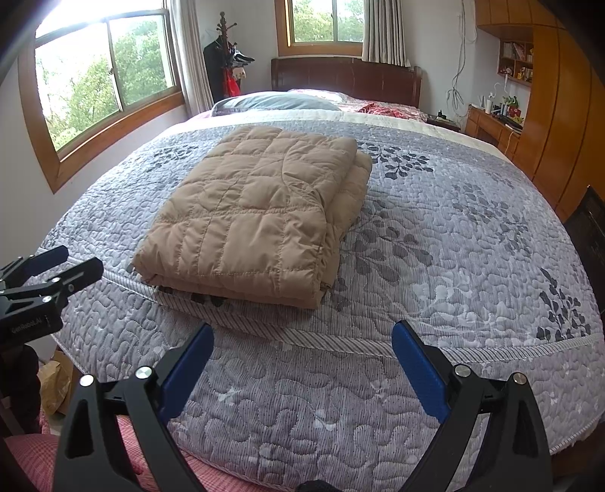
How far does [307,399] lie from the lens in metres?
0.173

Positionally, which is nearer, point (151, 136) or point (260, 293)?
point (260, 293)

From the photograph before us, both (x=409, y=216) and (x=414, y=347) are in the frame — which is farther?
(x=409, y=216)

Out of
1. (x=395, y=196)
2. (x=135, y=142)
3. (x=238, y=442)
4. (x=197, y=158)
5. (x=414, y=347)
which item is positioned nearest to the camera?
(x=414, y=347)

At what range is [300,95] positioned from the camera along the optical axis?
101.4 centimetres

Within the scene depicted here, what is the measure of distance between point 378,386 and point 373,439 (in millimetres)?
50

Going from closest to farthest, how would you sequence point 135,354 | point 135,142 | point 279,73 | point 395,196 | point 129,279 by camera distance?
point 135,354 → point 129,279 → point 395,196 → point 135,142 → point 279,73

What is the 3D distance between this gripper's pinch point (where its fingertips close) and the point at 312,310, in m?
0.102

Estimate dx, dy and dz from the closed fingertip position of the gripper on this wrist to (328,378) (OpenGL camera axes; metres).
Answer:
(0.022, -0.070, -0.056)

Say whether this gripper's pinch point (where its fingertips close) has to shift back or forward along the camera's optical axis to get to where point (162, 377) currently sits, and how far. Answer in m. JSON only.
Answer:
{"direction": "back", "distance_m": 0.063}

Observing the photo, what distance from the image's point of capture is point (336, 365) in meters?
0.192

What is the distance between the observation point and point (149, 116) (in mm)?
1257

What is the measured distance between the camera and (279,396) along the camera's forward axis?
17.4 centimetres

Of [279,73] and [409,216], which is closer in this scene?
[409,216]

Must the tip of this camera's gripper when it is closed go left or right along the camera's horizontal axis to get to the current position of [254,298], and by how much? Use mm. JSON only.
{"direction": "left", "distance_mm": 46}

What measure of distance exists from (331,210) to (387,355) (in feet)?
0.502

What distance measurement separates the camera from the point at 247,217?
0.208 meters

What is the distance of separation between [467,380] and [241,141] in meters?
0.383

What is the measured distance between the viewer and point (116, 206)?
1.301 ft

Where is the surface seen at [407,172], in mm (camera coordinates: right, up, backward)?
(208, 170, -402)

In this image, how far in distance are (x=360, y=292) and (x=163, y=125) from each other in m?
2.038

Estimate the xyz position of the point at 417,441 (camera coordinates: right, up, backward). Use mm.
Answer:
(99, -158, -134)

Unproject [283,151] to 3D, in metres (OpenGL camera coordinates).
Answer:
(-0.025, 0.140, -0.282)

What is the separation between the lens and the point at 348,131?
1.814ft

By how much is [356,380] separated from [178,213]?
250mm

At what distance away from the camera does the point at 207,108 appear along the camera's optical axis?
1726 millimetres

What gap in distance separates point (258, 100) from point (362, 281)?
118.5 cm
